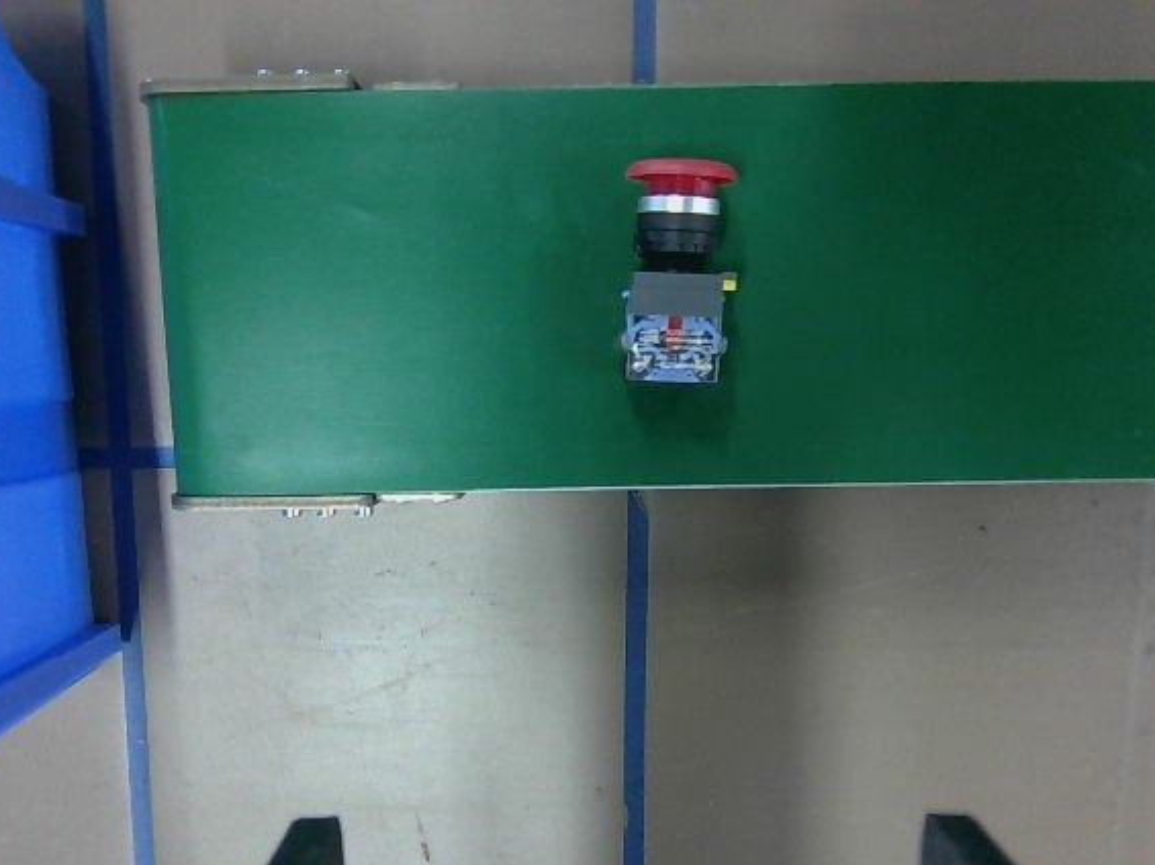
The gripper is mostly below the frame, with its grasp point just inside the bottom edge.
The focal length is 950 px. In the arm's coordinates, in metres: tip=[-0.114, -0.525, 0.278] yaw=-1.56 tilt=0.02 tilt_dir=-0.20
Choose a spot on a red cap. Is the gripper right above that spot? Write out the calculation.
Red cap: pixel (673, 174)
Where the gripper would land: (596, 562)
Gap right in the picture ≈ 0.029 m
Gap up in the picture ≈ 0.157 m
Picture right, in the arm's axes = (cos(yaw), sin(yaw)) = (cos(-1.56), sin(-1.56)) = (0.011, -1.000)
Picture up, in the arm's axes = (-sin(yaw), cos(yaw)) = (1.000, 0.011)
Move = gap right × picture right + gap up × picture up = 0.029 × (0.011, -1.000) + 0.157 × (1.000, 0.011) = (0.157, -0.027) m
New position = tip + move = (-0.114, -0.525) + (0.157, -0.027) = (0.043, -0.552) m
Distance to move = √(0.157² + (-0.027)²) = 0.159 m
Lined up (within 0.02 m)? 0.159 ≥ 0.02, so no
